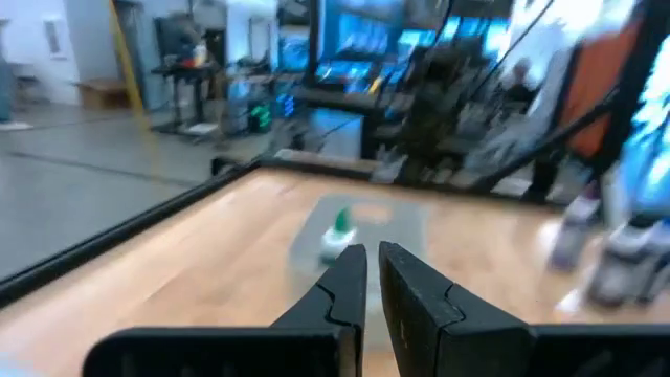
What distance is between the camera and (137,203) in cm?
256.3

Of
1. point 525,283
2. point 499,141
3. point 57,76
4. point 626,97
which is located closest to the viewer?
point 525,283

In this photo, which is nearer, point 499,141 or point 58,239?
point 499,141

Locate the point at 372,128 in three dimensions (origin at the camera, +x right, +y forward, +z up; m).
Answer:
(0.118, 1.163, 0.219)

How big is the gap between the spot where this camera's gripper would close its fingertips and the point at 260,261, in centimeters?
36.0

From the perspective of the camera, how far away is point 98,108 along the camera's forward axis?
563.1cm

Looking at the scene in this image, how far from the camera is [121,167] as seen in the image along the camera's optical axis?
10.838 ft

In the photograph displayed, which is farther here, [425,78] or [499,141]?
[499,141]

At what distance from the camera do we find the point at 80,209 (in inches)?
94.20

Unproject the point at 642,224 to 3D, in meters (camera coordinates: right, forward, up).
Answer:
(0.375, 0.413, -0.040)

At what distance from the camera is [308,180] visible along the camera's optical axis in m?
0.768

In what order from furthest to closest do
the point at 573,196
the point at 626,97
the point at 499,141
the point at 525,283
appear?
the point at 499,141 > the point at 573,196 > the point at 626,97 > the point at 525,283

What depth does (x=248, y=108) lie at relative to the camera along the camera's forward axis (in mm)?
4962

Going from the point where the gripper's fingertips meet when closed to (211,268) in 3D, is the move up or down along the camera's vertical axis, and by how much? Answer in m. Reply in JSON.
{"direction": "down", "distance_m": 0.076}

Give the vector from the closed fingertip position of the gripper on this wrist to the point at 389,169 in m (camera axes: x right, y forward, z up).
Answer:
(0.113, 0.691, 0.074)

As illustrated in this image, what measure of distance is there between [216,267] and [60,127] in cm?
574.7

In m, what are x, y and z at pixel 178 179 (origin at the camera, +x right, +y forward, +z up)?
(-1.466, 3.109, 0.117)

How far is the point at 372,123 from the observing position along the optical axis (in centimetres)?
115.7

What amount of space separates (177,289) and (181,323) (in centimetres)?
5.8

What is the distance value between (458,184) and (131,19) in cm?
563.9

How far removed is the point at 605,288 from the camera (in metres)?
0.402

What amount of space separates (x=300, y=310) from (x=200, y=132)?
16.452 feet

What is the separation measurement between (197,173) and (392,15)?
2.474m

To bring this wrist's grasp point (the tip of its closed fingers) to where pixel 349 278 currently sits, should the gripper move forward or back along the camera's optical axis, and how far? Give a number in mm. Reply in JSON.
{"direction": "back", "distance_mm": 31}

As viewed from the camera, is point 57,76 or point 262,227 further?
point 57,76

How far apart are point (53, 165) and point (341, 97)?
3.364 m

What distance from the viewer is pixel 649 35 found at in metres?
0.566
